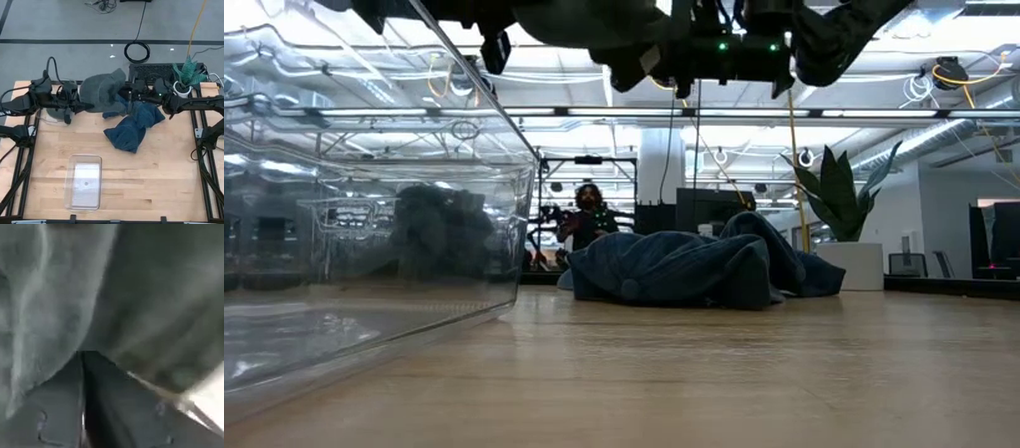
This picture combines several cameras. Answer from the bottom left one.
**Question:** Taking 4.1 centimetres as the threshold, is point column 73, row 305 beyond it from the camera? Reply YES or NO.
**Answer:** YES.

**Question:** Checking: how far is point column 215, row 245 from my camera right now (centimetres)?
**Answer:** The depth is 11.9 centimetres.

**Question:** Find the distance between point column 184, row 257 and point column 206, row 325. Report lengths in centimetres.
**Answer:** About 2.4 centimetres apart.

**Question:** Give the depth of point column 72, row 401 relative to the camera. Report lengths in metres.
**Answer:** Roughly 0.074 metres.

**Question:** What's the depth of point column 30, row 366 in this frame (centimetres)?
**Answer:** It's roughly 9.5 centimetres from the lens.

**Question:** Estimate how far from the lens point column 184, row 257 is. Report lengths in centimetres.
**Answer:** I'd say 11.8 centimetres.

